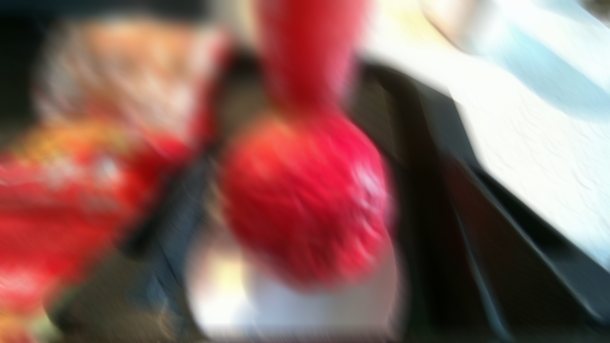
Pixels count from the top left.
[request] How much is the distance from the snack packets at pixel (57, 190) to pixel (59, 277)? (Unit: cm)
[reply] 4.1 cm
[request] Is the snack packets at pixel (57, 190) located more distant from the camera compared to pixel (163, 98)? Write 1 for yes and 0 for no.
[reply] 0
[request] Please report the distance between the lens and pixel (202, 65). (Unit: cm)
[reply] 21.7 cm
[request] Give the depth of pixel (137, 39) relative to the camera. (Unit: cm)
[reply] 20.8 cm
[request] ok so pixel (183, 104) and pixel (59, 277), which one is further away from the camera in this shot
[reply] pixel (183, 104)
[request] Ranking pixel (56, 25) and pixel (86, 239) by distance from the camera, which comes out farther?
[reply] pixel (56, 25)
